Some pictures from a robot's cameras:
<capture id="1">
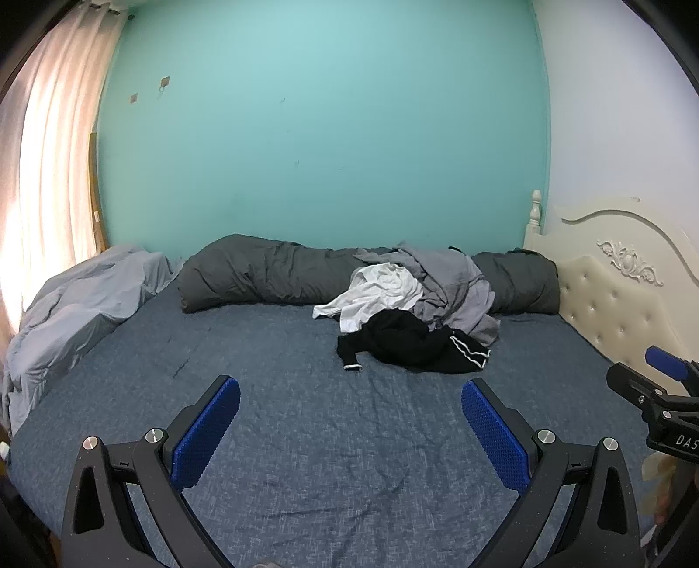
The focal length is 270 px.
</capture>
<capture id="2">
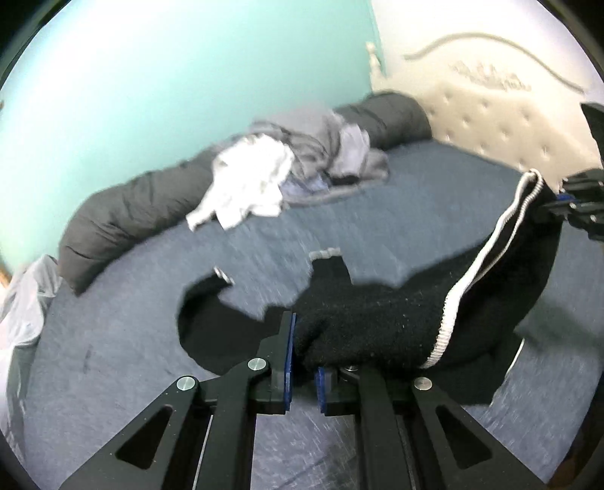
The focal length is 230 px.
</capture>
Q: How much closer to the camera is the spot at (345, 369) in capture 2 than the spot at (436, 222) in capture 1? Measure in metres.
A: 1.23
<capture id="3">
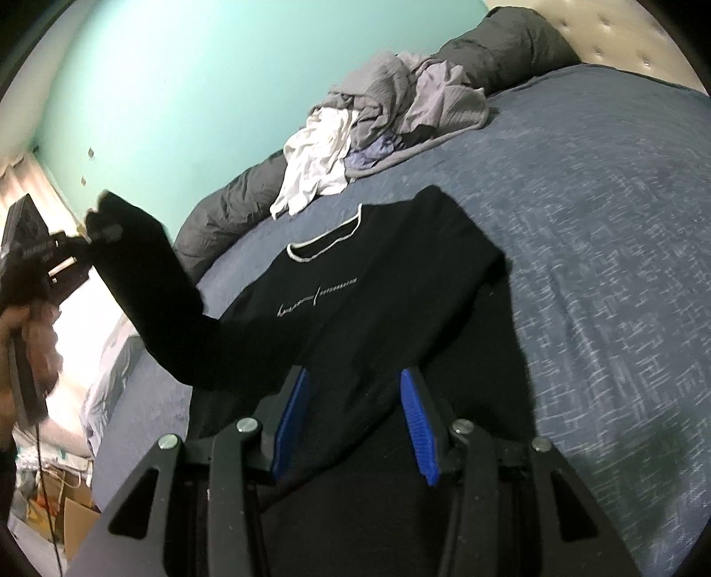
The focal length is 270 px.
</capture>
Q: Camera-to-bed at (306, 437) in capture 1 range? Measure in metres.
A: 0.54
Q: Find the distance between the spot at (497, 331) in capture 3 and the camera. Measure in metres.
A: 0.18
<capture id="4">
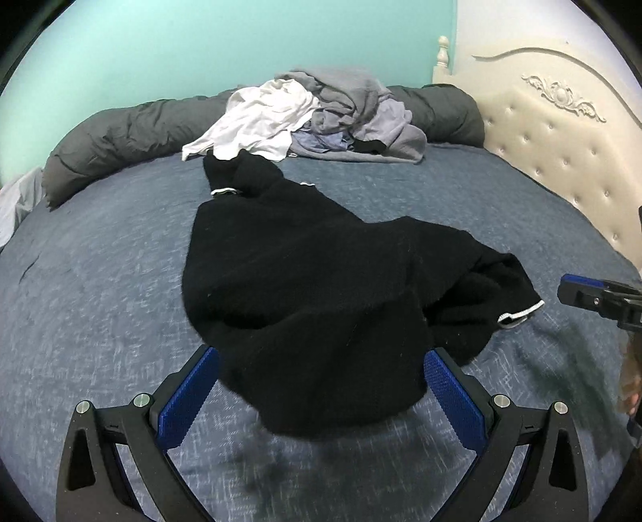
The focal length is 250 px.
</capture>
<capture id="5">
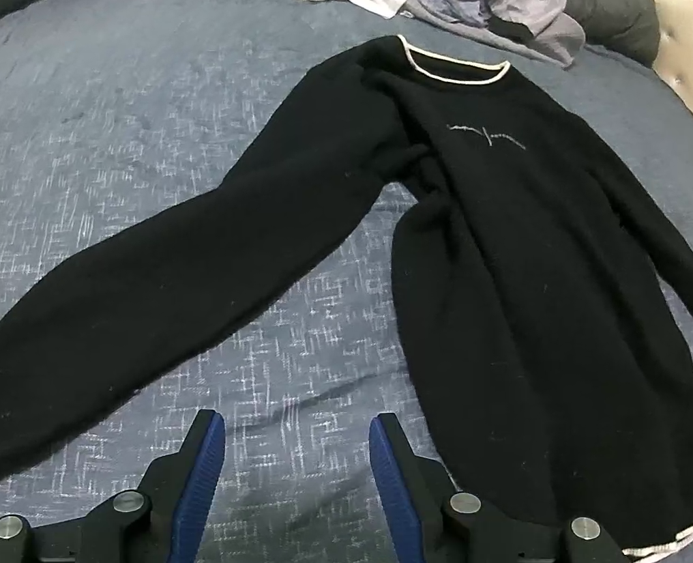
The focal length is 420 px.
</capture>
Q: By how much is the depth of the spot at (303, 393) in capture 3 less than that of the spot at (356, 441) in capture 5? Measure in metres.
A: 0.13
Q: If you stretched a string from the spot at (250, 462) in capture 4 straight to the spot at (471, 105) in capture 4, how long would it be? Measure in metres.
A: 1.19
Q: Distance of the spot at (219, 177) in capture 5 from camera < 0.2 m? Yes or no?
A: no
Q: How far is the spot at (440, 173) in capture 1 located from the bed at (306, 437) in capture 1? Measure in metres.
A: 1.28
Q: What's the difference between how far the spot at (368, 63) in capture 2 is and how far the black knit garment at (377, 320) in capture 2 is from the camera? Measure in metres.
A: 0.90
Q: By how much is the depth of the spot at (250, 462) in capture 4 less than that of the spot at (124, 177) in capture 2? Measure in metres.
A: 0.68
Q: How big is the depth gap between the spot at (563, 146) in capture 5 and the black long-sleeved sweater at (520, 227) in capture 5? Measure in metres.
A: 0.14
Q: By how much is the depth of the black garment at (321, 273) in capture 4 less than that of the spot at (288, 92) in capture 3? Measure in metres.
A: 0.67
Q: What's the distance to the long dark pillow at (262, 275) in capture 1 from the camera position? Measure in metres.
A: 1.03
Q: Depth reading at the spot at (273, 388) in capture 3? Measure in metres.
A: 0.28
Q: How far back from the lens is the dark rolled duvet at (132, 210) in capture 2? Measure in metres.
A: 0.65
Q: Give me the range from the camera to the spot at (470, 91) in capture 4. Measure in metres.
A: 0.75
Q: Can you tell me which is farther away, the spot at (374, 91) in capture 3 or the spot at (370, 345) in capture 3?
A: spot at (374, 91) in capture 3
